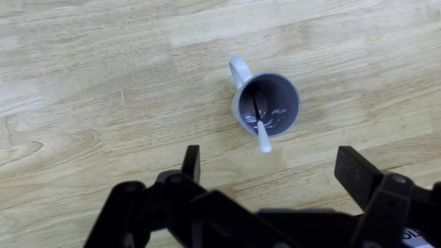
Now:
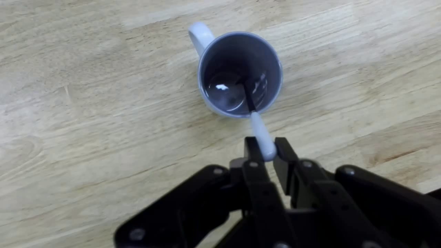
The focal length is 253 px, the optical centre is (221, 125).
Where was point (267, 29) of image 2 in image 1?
[289, 55]
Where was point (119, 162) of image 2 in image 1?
[160, 155]
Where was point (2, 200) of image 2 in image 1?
[66, 177]
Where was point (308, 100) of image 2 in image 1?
[317, 117]
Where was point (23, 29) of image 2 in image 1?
[91, 41]
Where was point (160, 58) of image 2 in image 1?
[198, 73]
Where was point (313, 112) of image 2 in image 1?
[320, 127]
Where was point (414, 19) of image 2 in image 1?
[415, 55]
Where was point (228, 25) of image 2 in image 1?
[257, 50]
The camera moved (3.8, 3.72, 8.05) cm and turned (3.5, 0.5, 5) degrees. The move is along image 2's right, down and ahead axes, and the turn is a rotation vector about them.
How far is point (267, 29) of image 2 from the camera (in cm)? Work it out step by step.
In image 1: (289, 55)
Lens distortion: small
Corrected for the turn = (289, 55) rotated by (-3.5, -0.5, -5) degrees = (280, 66)
Disparity in y = 66 - 29 = 37 px
Pixels from centre = 66 - 125 = -59 px
Depth = (focal length · move down - pixels from centre · move ahead) / disparity = (253 · 3.72 - (-59) · 8.05) / 37 = (941.16 - (-474.95)) / 37 = 1416.11 / 37 = 38.3 cm
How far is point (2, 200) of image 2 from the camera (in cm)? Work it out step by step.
In image 1: (66, 177)
Lens distortion: small
Corrected for the turn = (66, 177) rotated by (-3.5, -0.5, -5) degrees = (66, 207)
Disparity in x = 66 - 2 = 64 px
Pixels from centre = 66 - 221 = -155 px
Depth = (focal length · move right - pixels from centre · move ahead) / disparity = (253 · 3.8 - (-155) · 8.05) / 64 = (961.4 - (-1247.75)) / 64 = 2209.15 / 64 = 34.5 cm
